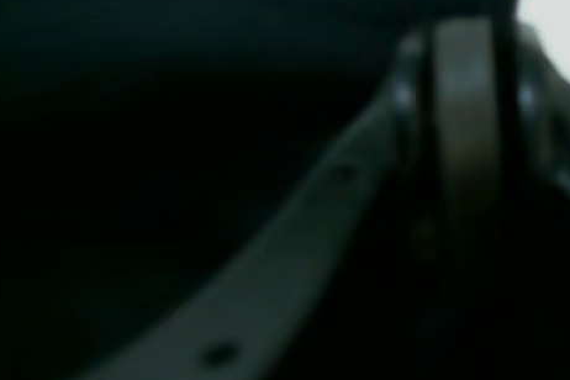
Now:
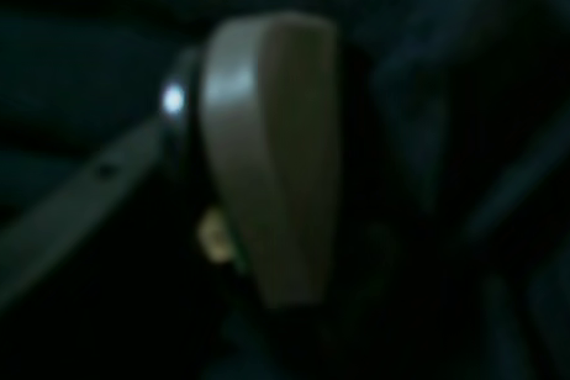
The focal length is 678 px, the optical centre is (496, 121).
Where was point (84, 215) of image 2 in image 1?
on the gripper
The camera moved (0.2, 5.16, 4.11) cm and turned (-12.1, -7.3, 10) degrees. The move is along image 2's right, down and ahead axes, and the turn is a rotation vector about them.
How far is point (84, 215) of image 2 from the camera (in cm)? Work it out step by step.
In image 1: it moves with the camera, so can't triangulate
Depth ≈ 7.1 cm
